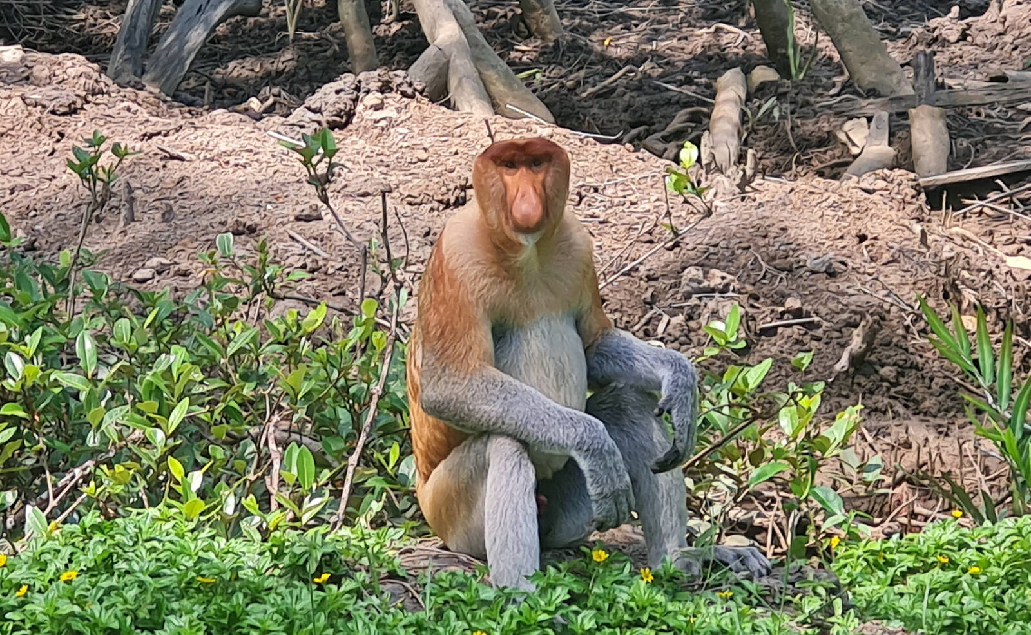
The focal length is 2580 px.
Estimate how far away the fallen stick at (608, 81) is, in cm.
1761.7
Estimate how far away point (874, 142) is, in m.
14.12
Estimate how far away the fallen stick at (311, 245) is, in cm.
1217.2
